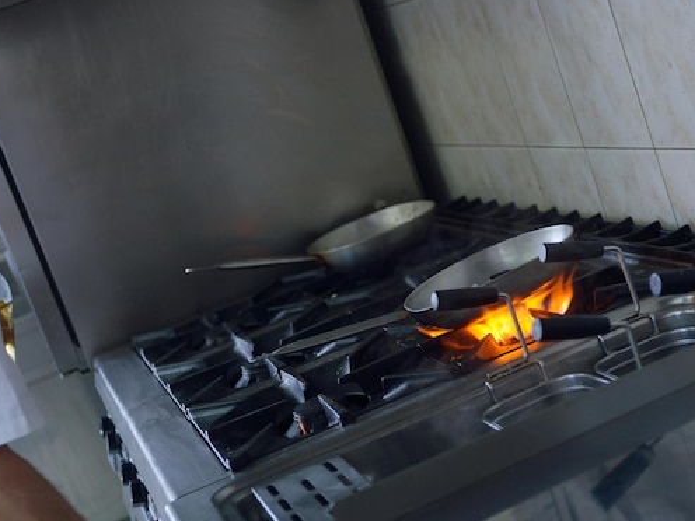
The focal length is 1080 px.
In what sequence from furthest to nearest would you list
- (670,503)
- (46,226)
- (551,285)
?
1. (46,226)
2. (551,285)
3. (670,503)

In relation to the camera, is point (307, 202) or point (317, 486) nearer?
point (317, 486)

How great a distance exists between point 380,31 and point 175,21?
0.42 metres

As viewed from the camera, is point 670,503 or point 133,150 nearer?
point 670,503

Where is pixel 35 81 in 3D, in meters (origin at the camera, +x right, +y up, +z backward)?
(-0.55, 0.31, -1.88)

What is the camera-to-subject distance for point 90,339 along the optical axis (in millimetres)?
1928

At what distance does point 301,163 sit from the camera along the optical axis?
202 cm

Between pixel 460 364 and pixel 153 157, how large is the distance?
933 millimetres

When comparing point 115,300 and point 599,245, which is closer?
point 599,245

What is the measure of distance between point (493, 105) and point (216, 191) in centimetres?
53

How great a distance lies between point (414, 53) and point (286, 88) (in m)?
0.25

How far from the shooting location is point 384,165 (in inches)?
80.8

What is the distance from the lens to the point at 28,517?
107cm

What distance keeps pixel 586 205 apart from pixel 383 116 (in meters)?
0.54

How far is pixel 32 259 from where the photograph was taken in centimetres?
191

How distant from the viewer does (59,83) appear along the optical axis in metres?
1.88

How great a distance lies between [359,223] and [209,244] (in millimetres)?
278

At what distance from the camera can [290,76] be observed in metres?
2.00

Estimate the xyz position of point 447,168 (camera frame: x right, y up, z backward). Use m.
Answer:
(0.19, 0.17, -2.06)

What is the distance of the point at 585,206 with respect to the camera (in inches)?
64.4

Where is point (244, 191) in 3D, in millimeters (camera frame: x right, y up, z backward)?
(-190, 128, -1991)

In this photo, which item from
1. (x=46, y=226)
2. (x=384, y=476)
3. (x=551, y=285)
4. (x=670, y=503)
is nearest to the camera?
(x=670, y=503)

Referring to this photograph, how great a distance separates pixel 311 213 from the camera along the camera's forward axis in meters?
2.03
